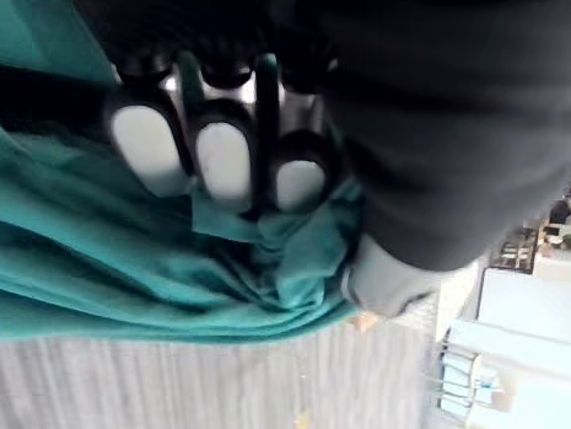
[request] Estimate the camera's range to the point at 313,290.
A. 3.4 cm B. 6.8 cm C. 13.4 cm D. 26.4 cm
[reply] C
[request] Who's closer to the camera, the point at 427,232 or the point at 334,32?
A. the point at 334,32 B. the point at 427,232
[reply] A
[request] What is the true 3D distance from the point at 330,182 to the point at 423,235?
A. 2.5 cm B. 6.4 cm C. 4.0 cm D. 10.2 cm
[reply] A
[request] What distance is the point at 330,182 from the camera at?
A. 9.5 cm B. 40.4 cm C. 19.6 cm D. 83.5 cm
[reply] A
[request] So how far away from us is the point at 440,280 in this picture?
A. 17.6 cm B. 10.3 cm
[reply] B
